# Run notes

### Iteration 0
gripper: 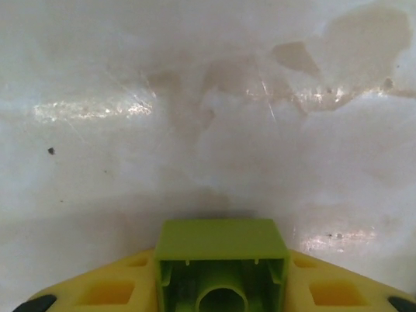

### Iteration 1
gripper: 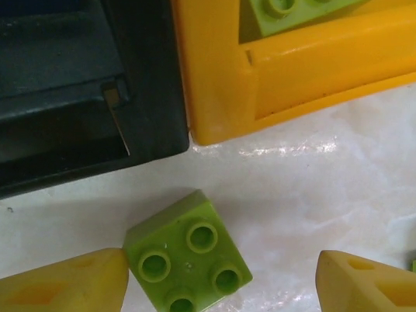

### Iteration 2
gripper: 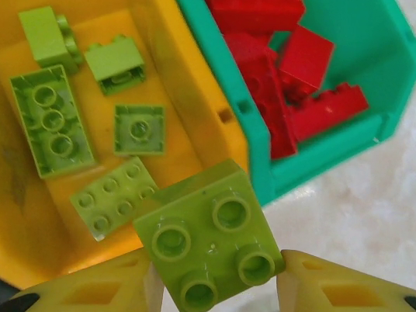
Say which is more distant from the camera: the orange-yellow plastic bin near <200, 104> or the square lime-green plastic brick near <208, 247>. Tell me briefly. the orange-yellow plastic bin
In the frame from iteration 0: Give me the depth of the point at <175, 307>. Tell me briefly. About 0.084 m.
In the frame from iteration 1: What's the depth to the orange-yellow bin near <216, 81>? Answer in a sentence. I'd estimate 0.062 m.
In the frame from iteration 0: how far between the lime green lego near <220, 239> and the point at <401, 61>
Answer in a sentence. The distance is about 0.072 m.
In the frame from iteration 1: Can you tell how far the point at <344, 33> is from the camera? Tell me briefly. 0.070 m from the camera.
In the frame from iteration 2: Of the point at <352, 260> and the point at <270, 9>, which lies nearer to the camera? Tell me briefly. The point at <270, 9>, by the look of it.
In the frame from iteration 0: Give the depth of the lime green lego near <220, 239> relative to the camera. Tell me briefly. Close to 0.078 m.
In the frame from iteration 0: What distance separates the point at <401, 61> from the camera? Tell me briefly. Roughly 0.085 m from the viewpoint.
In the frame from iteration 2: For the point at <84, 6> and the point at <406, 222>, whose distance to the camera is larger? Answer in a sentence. I think the point at <406, 222>.
